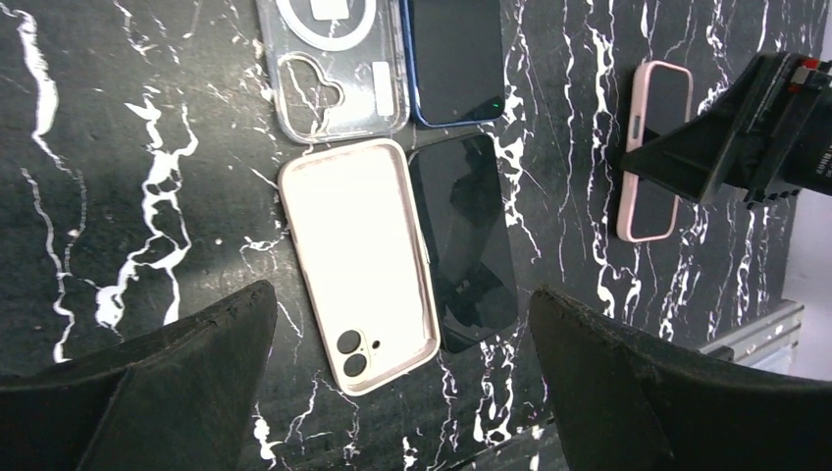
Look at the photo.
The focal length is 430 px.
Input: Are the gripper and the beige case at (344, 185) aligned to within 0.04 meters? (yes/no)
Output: no
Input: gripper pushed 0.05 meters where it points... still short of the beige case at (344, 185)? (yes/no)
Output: yes
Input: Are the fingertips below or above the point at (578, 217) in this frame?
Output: below
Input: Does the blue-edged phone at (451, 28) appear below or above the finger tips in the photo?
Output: above
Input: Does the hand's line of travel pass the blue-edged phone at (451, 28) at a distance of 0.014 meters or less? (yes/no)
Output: no
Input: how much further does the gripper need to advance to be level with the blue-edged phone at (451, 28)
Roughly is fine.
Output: 0.18 meters
